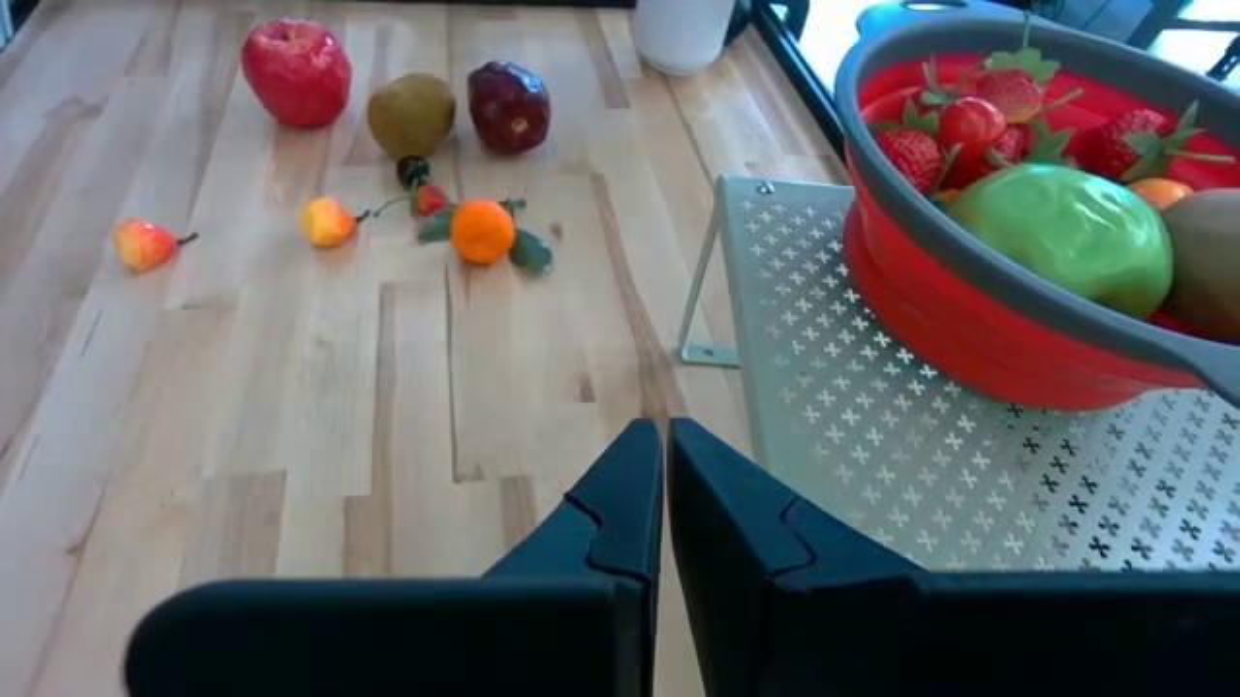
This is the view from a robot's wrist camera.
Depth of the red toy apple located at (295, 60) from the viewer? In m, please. roughly 0.475 metres
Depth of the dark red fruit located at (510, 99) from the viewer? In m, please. roughly 0.486 metres
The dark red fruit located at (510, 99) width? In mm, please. roughly 63 millimetres
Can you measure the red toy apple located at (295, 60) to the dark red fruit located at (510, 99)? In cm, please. roughly 16.4 centimetres
